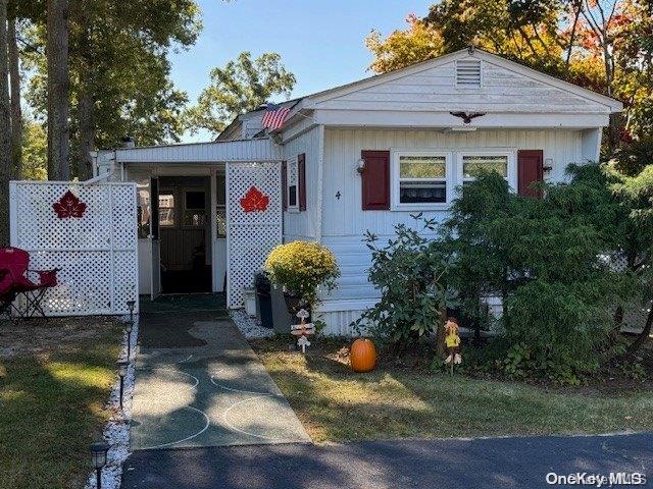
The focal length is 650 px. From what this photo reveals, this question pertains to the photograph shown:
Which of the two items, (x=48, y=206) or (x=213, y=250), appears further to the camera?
(x=213, y=250)

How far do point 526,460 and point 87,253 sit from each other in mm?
7190

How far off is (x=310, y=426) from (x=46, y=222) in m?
6.08

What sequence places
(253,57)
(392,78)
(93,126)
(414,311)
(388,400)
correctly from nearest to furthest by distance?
(388,400) → (414,311) → (392,78) → (93,126) → (253,57)

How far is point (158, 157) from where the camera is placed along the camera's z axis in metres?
10.5

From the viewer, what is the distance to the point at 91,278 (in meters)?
9.52

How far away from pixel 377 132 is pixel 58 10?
7621 millimetres

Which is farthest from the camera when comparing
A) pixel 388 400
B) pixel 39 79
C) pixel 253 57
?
pixel 253 57

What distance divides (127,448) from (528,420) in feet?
9.98

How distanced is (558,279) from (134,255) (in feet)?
20.1

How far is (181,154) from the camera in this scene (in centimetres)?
1045

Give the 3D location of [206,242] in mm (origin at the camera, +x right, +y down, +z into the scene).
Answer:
(-2746, -35, 14875)

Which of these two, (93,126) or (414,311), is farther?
(93,126)

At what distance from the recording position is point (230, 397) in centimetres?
571

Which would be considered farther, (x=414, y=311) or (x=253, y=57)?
(x=253, y=57)

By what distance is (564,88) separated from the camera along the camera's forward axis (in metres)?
8.75

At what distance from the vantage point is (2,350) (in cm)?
740

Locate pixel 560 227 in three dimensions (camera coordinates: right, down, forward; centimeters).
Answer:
(222, -16, 616)

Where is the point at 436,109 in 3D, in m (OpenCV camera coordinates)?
(1.42, -1.75, 8.41)

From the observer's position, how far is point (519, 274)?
6.48 m

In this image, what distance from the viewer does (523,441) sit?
4.66m

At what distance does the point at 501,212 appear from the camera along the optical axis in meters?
6.54

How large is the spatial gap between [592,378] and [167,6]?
39.4ft
